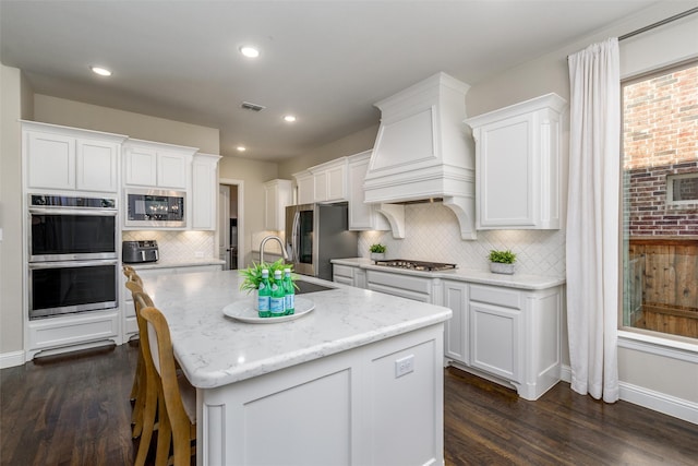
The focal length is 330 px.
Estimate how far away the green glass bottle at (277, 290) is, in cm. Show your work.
Opposite edges: (278, 269), (277, 316)
True size ≈ 21.5 cm
Apparent size = sqrt((278 - 277)^2 + (316 - 269)^2) = 47 px
Distance = focal length * true size / apparent size = 330 * 21.5 / 47 = 151.0 cm
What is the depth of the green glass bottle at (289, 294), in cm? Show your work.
Opposite edges: (288, 268), (291, 315)
True size ≈ 22.2 cm
Apparent size = sqrt((291 - 288)^2 + (315 - 268)^2) = 47 px
Distance = focal length * true size / apparent size = 330 * 22.2 / 47 = 155.9 cm
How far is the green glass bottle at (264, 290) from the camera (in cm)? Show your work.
Opposite edges: (264, 268), (264, 317)
True size ≈ 22.7 cm
Apparent size = 317 - 268 = 49 px
Distance = focal length * true size / apparent size = 330 * 22.7 / 49 = 152.9 cm
